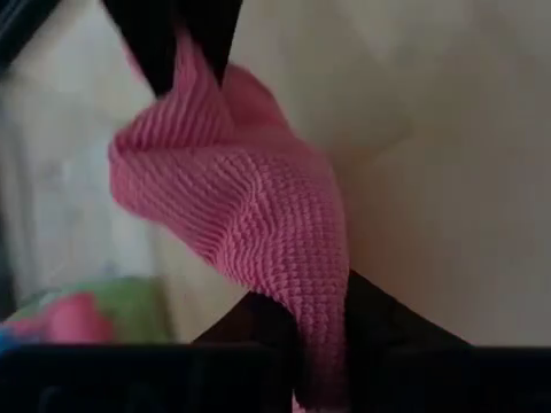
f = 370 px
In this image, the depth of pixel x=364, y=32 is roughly 0.18 metres.
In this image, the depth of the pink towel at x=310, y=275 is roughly 0.07 metres.
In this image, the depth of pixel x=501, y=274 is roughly 0.14 metres.
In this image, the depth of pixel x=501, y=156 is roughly 0.15 metres.
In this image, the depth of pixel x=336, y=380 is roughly 0.08 metres.
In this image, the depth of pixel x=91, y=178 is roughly 0.28 metres.
